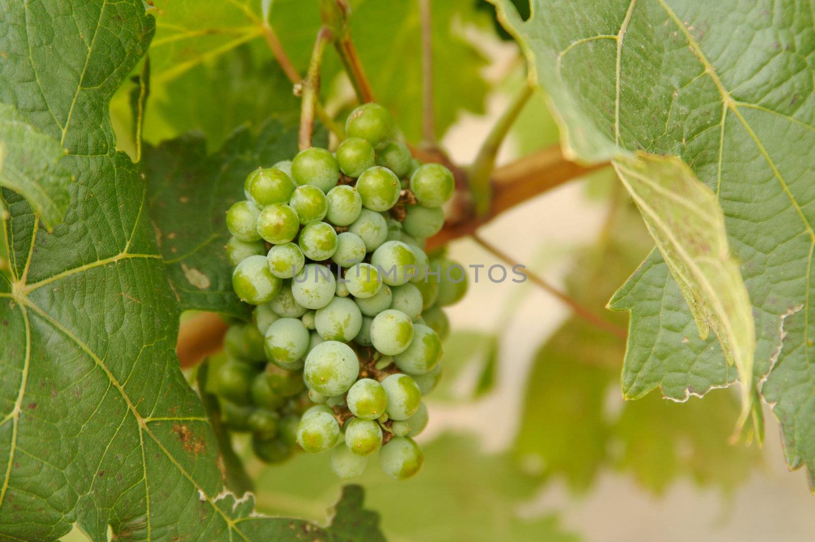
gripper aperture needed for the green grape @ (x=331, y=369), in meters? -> ~0.012 meters.
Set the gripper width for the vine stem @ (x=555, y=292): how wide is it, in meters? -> ~0.002 meters.
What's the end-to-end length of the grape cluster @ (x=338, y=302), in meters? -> ~0.082 meters.
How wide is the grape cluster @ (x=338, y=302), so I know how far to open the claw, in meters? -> ~0.050 meters.
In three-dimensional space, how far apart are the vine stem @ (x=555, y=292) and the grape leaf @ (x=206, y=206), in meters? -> ~0.112 meters.
